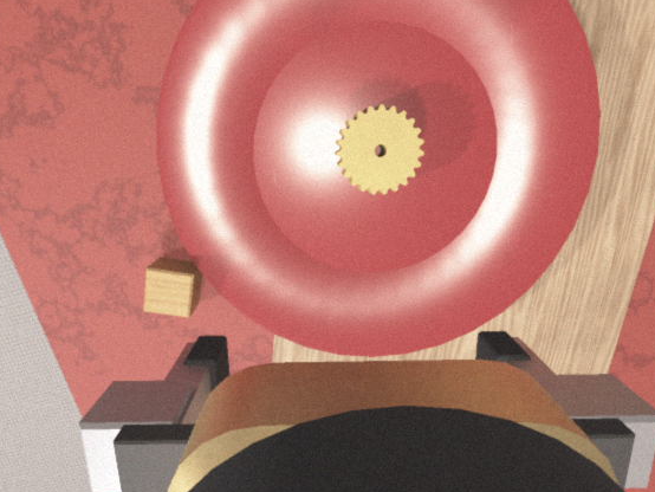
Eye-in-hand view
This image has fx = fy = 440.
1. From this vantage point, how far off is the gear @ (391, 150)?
257 mm
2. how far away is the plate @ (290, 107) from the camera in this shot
269 mm
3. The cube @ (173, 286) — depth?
266 mm
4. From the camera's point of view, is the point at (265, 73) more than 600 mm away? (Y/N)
N
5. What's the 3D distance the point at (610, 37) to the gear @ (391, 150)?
151 mm
